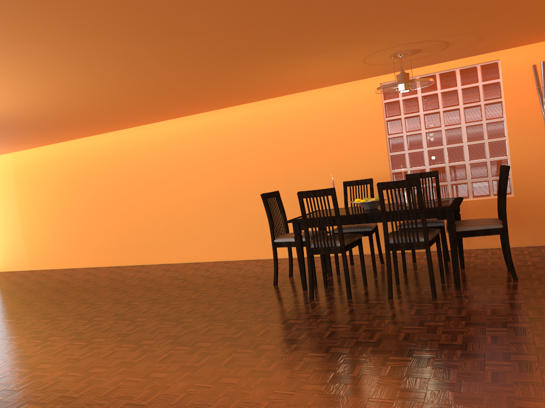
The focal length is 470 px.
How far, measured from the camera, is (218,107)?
16.0 ft

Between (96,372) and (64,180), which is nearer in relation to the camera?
(96,372)

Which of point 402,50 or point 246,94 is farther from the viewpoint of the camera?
point 246,94

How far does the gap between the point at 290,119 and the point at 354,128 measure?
72 centimetres

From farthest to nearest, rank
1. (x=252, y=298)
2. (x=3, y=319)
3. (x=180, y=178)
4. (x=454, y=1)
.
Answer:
(x=180, y=178), (x=3, y=319), (x=252, y=298), (x=454, y=1)

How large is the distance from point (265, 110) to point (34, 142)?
2.83 metres

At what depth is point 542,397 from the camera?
5.68 feet

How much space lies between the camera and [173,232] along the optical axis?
19.5ft

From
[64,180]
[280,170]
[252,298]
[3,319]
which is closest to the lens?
[252,298]

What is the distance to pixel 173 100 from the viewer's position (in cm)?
418

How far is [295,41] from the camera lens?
9.23 feet

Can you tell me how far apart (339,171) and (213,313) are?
222cm

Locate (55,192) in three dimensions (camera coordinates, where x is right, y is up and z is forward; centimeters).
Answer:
(-310, 17, 675)

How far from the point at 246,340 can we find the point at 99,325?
4.47 ft

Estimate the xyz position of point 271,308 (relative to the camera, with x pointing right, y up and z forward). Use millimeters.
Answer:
(-6, -747, 3356)

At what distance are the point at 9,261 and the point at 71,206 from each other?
167 cm

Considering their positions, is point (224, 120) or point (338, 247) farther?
point (224, 120)

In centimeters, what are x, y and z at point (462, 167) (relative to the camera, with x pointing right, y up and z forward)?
(181, 35, 448)

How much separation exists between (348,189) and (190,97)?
1889 millimetres

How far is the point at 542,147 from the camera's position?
4.17m

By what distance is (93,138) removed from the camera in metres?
6.34

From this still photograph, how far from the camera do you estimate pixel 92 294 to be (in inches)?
185

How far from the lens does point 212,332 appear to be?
2998 millimetres
